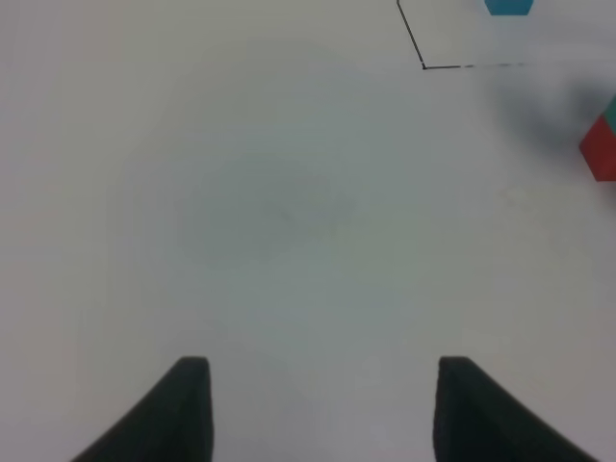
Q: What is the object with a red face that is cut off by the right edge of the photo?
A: It looks like a small block with flat sides.
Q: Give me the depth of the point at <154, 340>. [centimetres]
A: Close to 37.2 centimetres.
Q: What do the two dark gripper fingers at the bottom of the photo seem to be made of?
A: Black plastic or rubber
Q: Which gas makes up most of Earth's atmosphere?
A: Nitrogen
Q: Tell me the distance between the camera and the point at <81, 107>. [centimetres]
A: About 48.3 centimetres from the camera.
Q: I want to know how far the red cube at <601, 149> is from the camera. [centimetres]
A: The red cube at <601, 149> sits about 47.8 centimetres away.
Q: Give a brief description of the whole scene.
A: A two-fingered gripper is held over a mostly bare, pale surface. A few colourful items are partly visible near the top and right edges, and a thin black line forms a corner near the top right.
